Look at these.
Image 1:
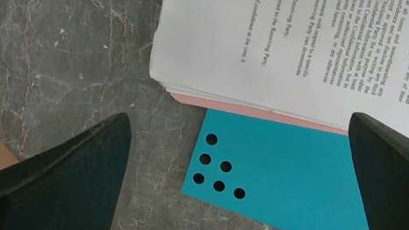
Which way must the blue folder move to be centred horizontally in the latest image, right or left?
Left.
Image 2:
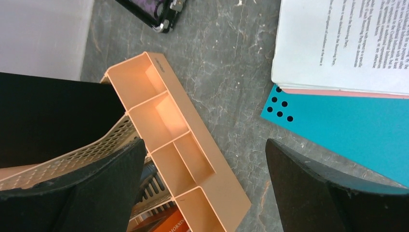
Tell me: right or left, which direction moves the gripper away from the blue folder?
Left.
